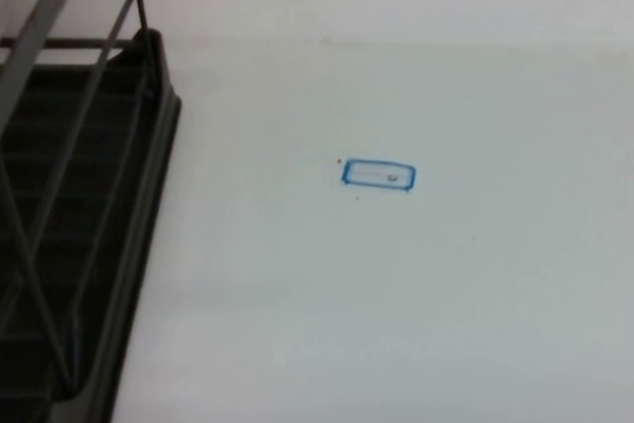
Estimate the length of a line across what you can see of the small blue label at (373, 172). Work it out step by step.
True size ~ 3.9 cm
Edges: (342, 169), (415, 178)
Apparent size = sqrt((415 - 342)**2 + (178 - 169)**2) = 74 px
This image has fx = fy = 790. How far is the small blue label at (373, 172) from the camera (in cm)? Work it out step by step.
Distance = focal length * true size / apparent size = 790 * 3.9 / 74 = 41.6 cm
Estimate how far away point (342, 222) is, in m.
0.389
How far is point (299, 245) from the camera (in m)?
0.373
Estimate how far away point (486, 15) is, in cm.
52.3
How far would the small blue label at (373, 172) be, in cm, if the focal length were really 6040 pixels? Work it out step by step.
Distance = focal length * true size / apparent size = 6040 * 3.9 / 74 = 318.3 cm
